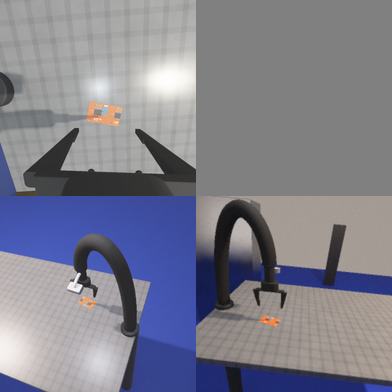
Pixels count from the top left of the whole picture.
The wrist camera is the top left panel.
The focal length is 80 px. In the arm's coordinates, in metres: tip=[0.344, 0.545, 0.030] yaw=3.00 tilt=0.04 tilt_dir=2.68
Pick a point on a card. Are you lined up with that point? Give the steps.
Card: pixel (104, 113)
Spot straight below the gripper: (103, 114)
Offset right in the picture: about 0.001 m
Offset up in the picture: about 0.001 m
Picture right, in the arm's axes = (cos(yaw), sin(yaw)) = (cos(3.00), sin(3.00)) = (-0.990, 0.141)
Picture up, in the arm's axes = (-sin(yaw), cos(yaw)) = (-0.141, -0.990)
Move = offset right * picture right + offset up * picture up = 0.001 * (-0.990, 0.141) + 0.001 * (-0.141, -0.990) = (-0.001, -0.001) m
Goal = tip + move = (0.344, 0.545) + (-0.001, -0.001) = (0.343, 0.544) m
Distance to move = sqrt((-0.001)^2 + (-0.001)^2) = 0.001 m
Lined up (within 0.02 m)? 0.001 < 0.02, so yes
